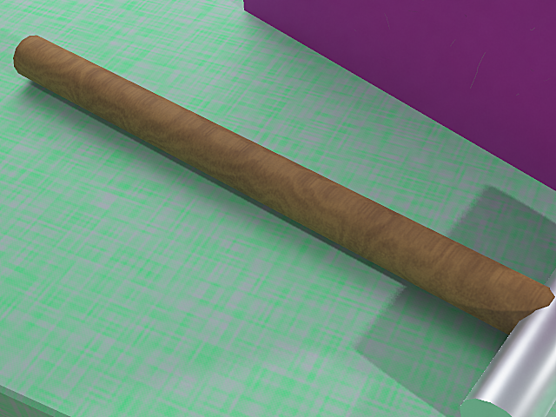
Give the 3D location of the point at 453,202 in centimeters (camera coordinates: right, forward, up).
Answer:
(8.5, 39.1, 0.3)

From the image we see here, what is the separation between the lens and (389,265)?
13.67 inches

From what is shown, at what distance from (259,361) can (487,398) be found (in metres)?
0.09

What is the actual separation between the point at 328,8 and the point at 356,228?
0.16 m

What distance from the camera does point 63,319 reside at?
0.35 meters

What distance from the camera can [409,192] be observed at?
397 mm

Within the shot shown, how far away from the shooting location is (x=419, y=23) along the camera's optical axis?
0.41 meters

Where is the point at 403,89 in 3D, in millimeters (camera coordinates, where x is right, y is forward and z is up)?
(68, 440, 64)

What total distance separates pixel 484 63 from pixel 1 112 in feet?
0.86

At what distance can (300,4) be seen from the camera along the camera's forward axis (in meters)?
0.47

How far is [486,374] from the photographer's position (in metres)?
0.30

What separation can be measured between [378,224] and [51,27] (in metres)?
0.28

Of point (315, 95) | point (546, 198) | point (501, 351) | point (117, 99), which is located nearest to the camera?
point (501, 351)

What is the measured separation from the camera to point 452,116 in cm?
42.2

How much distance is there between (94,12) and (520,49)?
0.922ft

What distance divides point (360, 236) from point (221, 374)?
0.276 ft

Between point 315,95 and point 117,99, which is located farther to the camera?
point 315,95

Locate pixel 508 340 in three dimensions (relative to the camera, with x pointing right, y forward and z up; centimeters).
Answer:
(8.8, 31.0, -5.0)

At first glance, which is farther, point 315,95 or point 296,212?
point 315,95

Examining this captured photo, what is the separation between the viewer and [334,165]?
41.2 cm

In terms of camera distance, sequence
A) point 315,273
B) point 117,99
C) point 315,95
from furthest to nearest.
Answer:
point 315,95 > point 117,99 > point 315,273

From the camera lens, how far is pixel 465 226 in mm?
380

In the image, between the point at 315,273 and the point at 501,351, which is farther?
the point at 315,273
